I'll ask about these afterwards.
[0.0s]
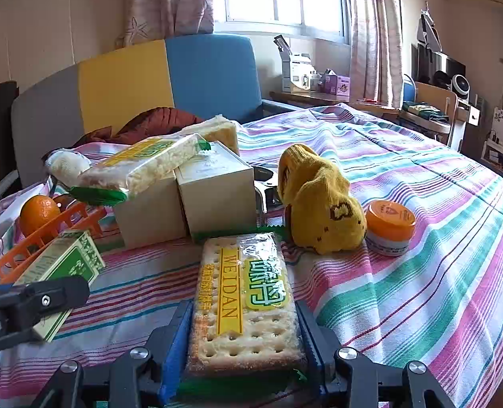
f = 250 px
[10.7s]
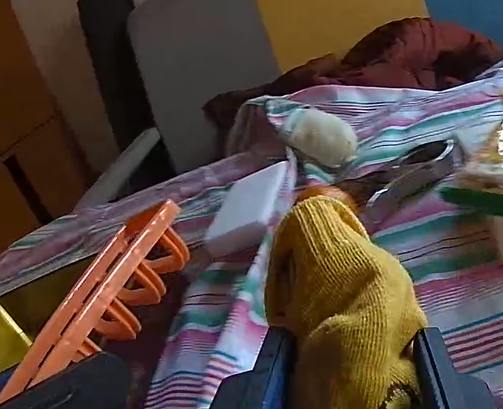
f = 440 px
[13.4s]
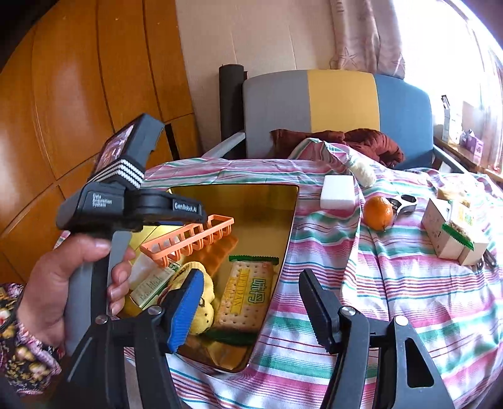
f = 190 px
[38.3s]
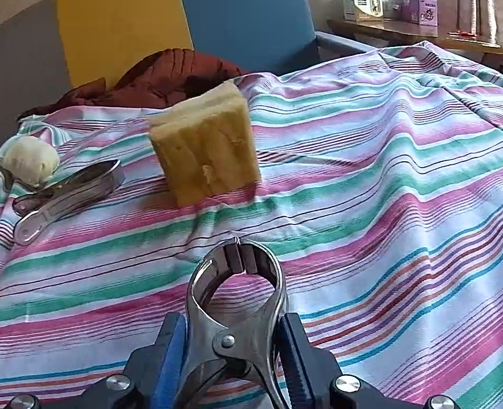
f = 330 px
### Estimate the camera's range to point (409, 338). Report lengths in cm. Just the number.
12.0

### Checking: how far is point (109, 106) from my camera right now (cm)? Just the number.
54.2

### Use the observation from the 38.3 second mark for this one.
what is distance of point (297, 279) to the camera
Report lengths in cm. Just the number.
16.5

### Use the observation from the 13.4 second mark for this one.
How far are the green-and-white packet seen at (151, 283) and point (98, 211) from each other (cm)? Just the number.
13.1

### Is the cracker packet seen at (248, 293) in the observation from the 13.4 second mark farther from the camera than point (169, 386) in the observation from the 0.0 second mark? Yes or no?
Yes.

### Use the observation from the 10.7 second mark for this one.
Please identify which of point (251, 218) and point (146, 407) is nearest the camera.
point (146, 407)

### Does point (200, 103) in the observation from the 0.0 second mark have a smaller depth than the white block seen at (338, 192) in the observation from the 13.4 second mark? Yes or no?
No.

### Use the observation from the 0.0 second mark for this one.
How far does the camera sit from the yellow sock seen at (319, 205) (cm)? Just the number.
14.0

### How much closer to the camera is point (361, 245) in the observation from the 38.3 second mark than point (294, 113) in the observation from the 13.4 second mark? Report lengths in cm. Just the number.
71.6

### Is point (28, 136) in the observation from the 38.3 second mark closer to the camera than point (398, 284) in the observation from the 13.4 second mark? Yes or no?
No.

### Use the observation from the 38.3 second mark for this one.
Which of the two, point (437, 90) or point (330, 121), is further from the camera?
point (437, 90)

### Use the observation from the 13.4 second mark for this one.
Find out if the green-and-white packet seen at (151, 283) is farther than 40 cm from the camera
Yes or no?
No.

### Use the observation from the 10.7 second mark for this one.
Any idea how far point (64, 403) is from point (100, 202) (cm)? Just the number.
79.8

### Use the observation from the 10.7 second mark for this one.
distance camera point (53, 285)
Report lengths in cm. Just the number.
42.5

